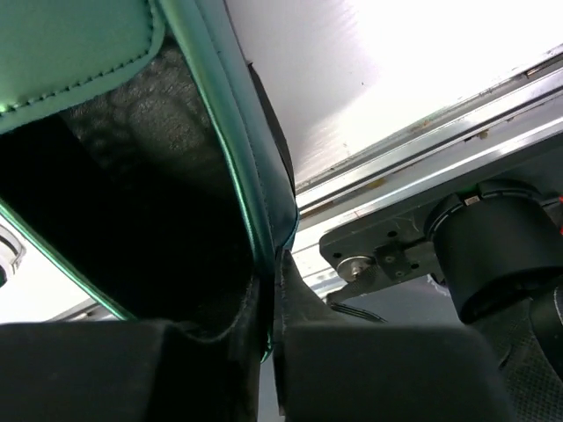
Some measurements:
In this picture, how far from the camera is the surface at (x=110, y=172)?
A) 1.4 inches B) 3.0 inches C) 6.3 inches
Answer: C) 6.3 inches
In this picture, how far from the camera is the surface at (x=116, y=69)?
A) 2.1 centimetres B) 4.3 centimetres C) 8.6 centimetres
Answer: C) 8.6 centimetres
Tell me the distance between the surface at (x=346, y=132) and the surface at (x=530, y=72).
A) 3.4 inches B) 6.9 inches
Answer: A) 3.4 inches
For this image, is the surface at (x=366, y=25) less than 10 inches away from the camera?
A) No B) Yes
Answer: B) Yes
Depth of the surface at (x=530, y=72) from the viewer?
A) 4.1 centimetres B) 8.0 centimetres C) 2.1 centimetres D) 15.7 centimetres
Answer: D) 15.7 centimetres
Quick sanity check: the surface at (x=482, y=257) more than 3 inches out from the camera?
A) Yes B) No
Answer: A) Yes
